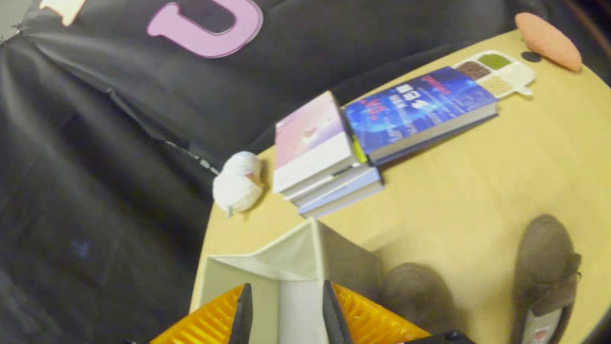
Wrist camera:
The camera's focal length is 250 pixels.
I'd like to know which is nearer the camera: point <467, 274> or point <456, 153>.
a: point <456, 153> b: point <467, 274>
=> b
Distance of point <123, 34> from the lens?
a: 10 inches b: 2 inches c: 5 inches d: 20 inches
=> d
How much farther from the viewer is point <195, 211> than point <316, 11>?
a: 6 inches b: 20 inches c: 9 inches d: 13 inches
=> d
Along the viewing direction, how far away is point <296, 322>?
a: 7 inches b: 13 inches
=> b
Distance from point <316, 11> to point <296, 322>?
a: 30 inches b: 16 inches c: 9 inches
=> a
